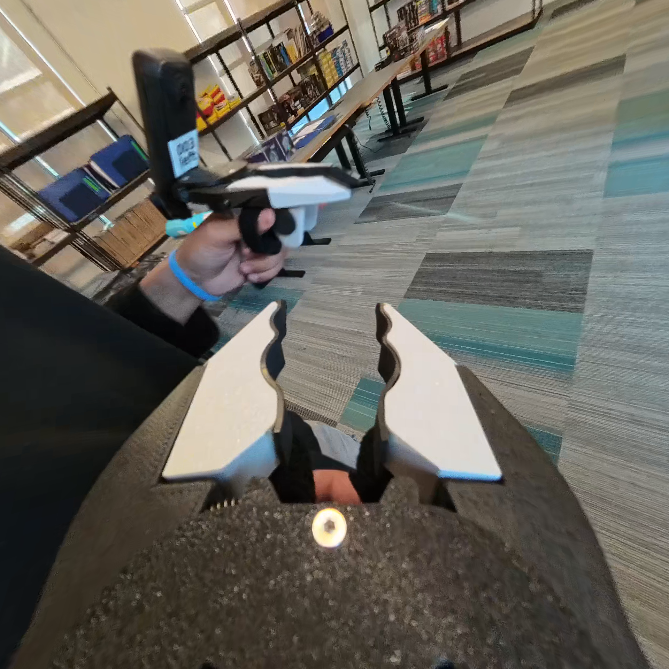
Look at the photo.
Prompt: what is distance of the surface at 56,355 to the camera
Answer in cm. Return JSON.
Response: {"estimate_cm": 20.2}

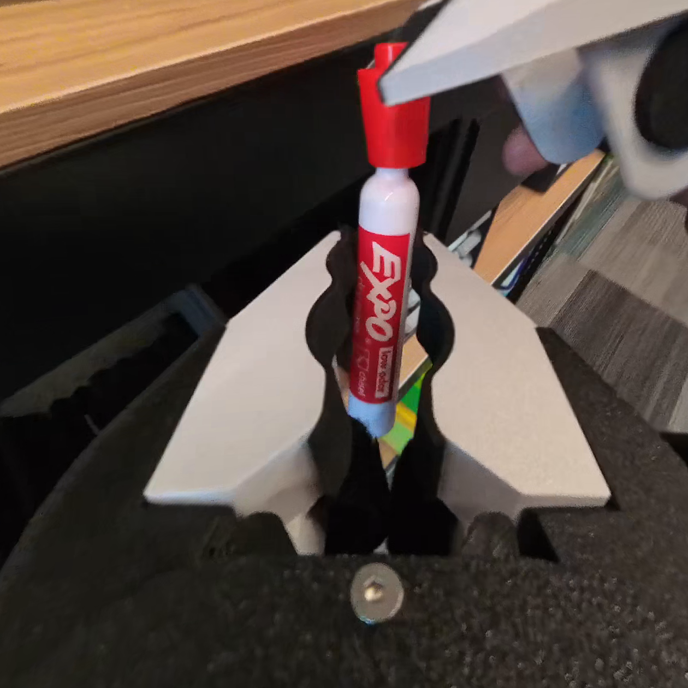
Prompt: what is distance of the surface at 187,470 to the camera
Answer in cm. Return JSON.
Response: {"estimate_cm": 7.2}

